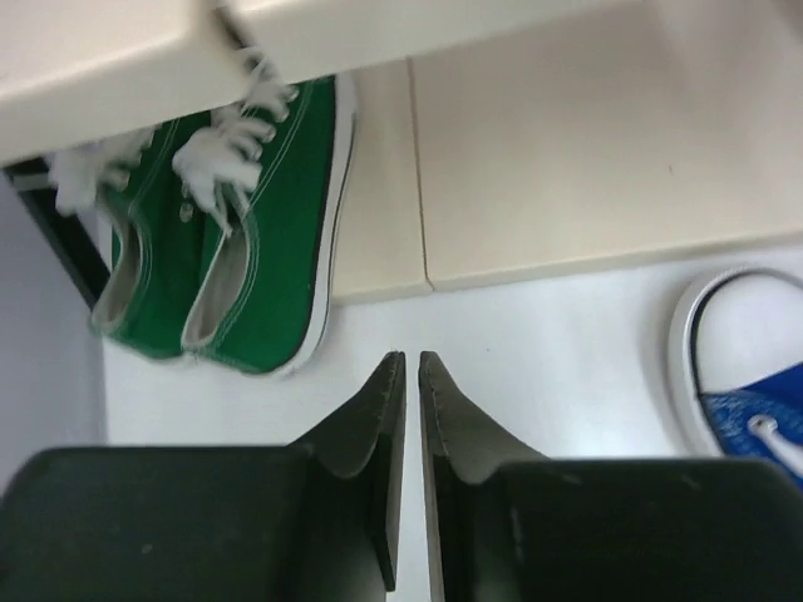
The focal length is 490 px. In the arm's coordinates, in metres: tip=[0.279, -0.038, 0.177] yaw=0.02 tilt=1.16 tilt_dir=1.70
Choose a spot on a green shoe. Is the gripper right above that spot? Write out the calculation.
Green shoe: at (266, 172)
Where the gripper would land: (474, 400)
Error right in the image: about -0.104 m
Error up in the image: about 0.124 m
Image right, in the arm's axes = (cos(yaw), sin(yaw)) = (cos(0.02), sin(0.02)) = (1.000, 0.020)
Image up, in the arm's axes = (-sin(yaw), cos(yaw)) = (-0.020, 1.000)
Move = error right * image right + error up * image up = -0.104 * (1.000, 0.020) + 0.124 * (-0.020, 1.000) = (-0.106, 0.122) m
Target = tip + move = (0.279, -0.038) + (-0.106, 0.122) = (0.173, 0.084) m
Distance to move = sqrt((-0.106)^2 + 0.122^2) = 0.162 m
Lined up (within 0.02 m)? 0.162 >= 0.02, so no
